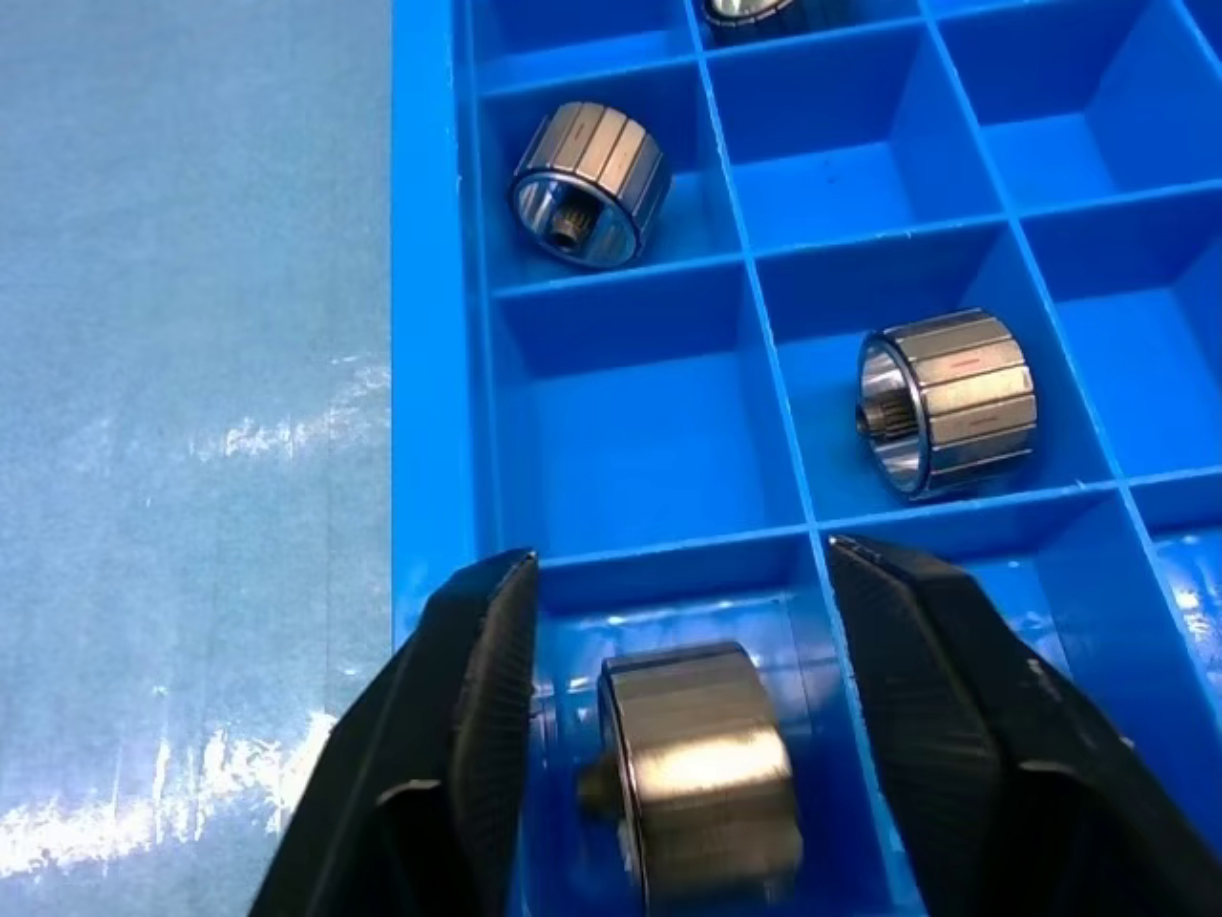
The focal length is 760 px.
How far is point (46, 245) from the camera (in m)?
0.22
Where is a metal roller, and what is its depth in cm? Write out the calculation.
Pixel: (948, 411)
Edges: (858, 425), (1032, 382)
Apparent size = sqrt((1032 - 858)**2 + (425 - 382)**2) = 179 px
Real size ~ 3.3 cm
Distance from the camera = focal length * real size / apparent size = 760 * 3.3 / 179 = 14.0 cm
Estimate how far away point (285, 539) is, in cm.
17.5
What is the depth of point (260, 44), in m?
0.24
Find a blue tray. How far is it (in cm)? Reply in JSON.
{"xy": [837, 201], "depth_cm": 18.2}
